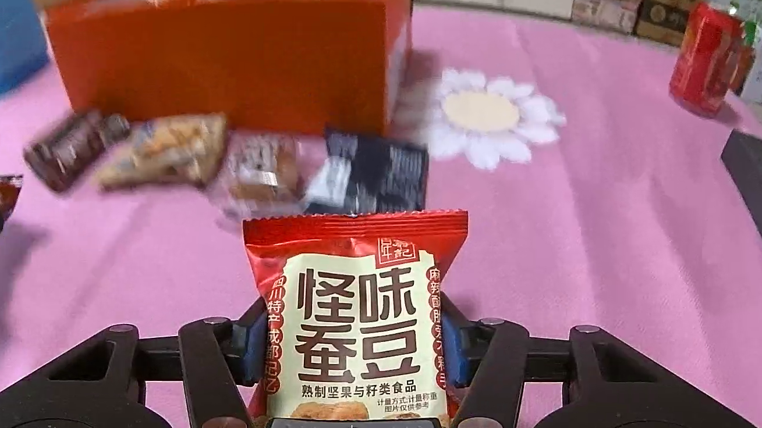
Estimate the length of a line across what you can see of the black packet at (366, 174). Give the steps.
Actual span ≈ 6.1 cm
Endpoints: (320, 171), (426, 180)
Span in the image = √((426 - 320)² + (180 - 171)²) = 106 px
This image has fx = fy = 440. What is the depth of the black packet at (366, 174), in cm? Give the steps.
Depth = focal length · actual span / span in the image = 440 · 6.1 / 106 = 25.3 cm
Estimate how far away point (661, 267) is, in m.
0.206
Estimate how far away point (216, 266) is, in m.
0.219
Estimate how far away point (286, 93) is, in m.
0.278
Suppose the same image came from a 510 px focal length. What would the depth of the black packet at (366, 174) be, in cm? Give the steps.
Depth = focal length · actual span / span in the image = 510 · 6.1 / 106 = 29.3 cm
